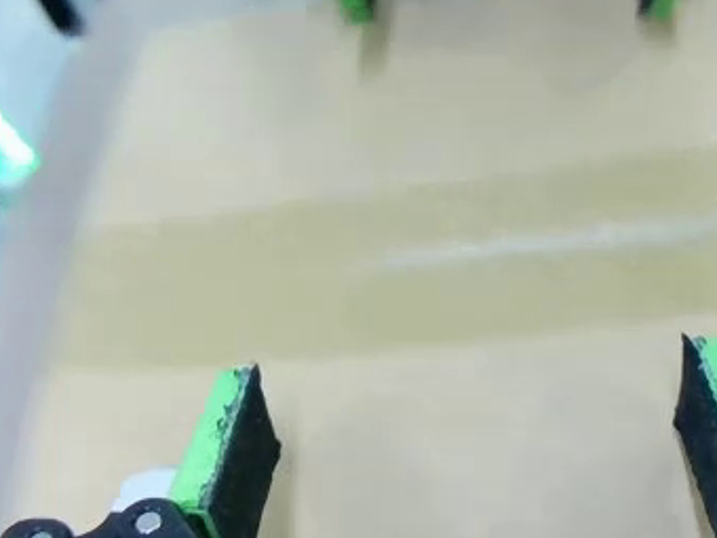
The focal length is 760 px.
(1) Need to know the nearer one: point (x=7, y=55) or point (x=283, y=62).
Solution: point (x=283, y=62)
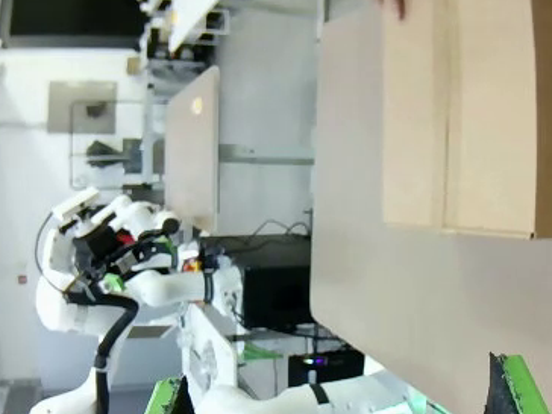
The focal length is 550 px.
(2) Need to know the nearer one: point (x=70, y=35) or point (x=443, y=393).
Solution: point (x=443, y=393)
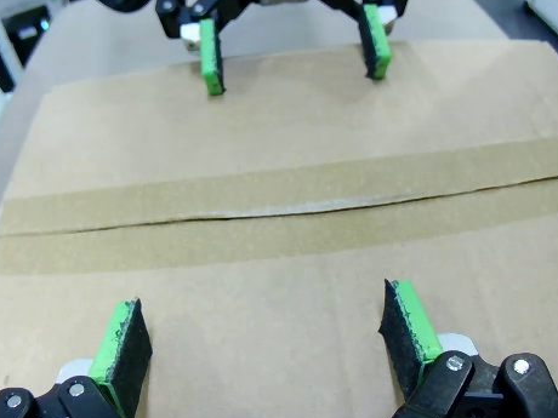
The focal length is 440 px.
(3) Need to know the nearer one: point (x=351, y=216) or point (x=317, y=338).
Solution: point (x=317, y=338)
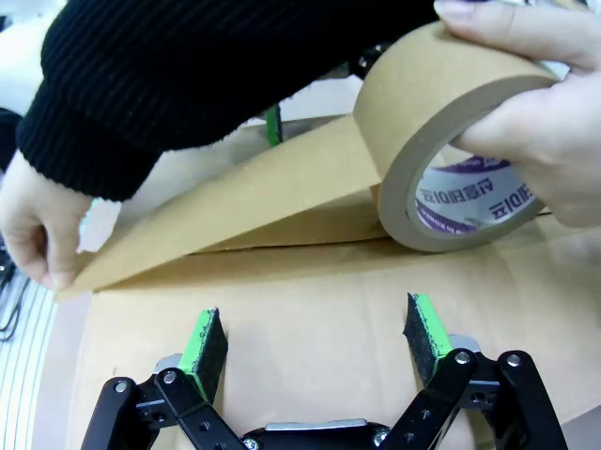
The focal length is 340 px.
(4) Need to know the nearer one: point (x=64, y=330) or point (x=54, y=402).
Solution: point (x=54, y=402)
